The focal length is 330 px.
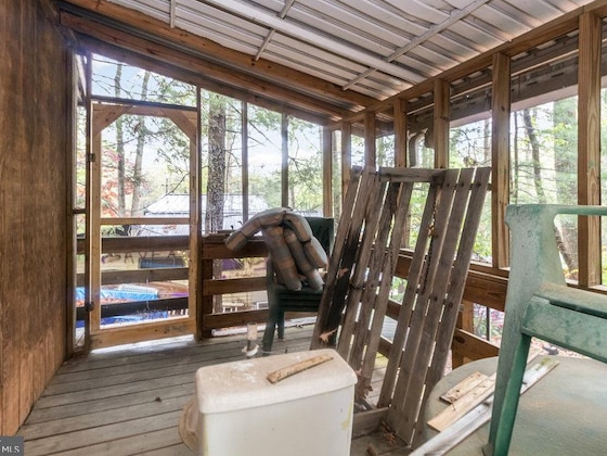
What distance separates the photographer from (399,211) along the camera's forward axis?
214 centimetres

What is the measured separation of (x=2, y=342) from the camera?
1.66 metres

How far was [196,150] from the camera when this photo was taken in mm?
3154

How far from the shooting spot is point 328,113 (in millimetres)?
3576

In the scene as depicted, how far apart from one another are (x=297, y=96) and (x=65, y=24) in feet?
6.47

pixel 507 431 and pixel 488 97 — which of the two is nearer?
pixel 507 431

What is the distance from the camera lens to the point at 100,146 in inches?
113

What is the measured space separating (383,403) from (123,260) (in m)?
2.63

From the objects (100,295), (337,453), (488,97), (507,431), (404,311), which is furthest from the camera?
(100,295)

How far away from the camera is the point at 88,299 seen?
287cm

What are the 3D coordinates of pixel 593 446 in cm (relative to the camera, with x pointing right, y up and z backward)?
(64, -48, -75)

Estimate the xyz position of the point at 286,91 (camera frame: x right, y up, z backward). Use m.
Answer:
(-0.17, 1.35, -3.32)

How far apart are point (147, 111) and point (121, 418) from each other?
2.48m

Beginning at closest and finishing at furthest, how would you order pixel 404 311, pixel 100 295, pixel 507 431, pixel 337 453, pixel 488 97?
pixel 507 431
pixel 337 453
pixel 404 311
pixel 488 97
pixel 100 295

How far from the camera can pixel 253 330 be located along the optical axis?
1459mm

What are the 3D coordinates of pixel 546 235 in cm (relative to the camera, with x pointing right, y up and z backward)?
(51, -1, -71)

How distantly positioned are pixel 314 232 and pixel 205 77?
188 centimetres

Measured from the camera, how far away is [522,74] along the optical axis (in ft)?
7.15

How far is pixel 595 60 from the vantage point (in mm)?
1560

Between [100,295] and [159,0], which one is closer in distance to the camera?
[159,0]

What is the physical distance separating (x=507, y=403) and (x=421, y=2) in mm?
1938

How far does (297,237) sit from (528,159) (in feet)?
7.44

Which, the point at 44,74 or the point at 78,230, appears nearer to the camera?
the point at 44,74
